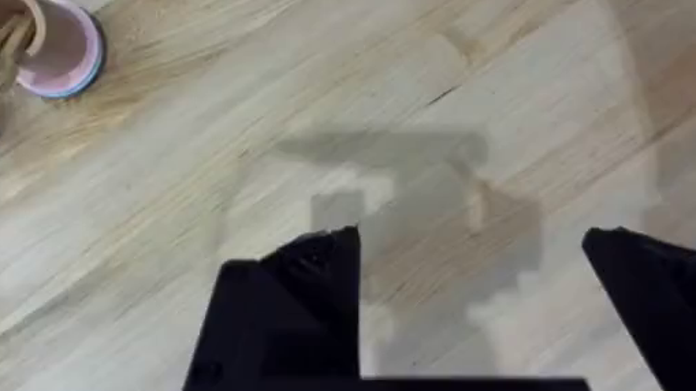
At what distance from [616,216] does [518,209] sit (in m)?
0.08

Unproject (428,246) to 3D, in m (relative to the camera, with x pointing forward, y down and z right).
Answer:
(0.422, 0.044, 0.069)

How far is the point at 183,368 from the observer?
0.42 meters

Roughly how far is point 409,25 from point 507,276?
0.756 ft

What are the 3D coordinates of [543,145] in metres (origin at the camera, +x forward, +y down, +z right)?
(0.421, -0.042, 0.167)

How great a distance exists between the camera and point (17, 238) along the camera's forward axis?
1.422 ft

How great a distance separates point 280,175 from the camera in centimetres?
42.8

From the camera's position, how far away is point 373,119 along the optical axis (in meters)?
0.43

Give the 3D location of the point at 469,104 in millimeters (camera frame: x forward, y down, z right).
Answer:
(424, -77, 104)

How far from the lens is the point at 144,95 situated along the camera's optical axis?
1.423 feet

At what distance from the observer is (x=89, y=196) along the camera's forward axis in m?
0.43

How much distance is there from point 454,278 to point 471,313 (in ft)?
0.11

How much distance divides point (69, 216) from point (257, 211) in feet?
0.53

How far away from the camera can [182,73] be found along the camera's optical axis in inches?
17.06

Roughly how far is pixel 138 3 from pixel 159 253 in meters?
0.22

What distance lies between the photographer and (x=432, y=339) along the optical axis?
16.51 inches

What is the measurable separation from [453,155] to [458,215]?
0.169ft

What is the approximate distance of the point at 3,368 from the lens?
1.414 feet
